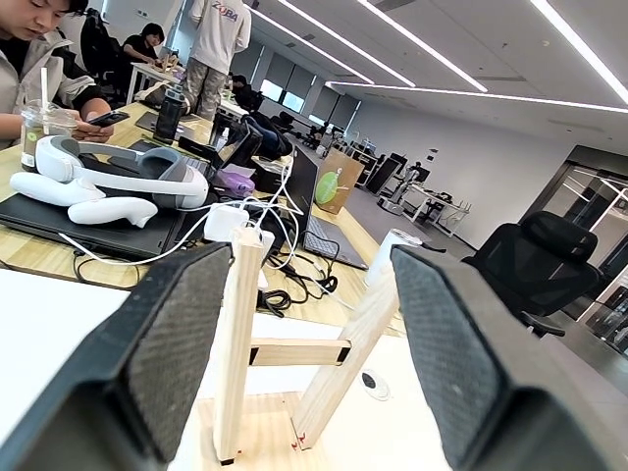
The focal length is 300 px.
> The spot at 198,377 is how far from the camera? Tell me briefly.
The z-distance from the camera to the spot at 198,377 is 78 millimeters.
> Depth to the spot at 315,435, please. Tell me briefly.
The camera sees the spot at 315,435 at a depth of 320 millimeters.
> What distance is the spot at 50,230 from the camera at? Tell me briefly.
In camera coordinates, the spot at 50,230 has a depth of 451 millimeters.
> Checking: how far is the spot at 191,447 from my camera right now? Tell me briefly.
The camera sees the spot at 191,447 at a depth of 290 millimeters.
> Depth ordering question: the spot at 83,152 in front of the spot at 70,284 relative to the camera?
Nope.
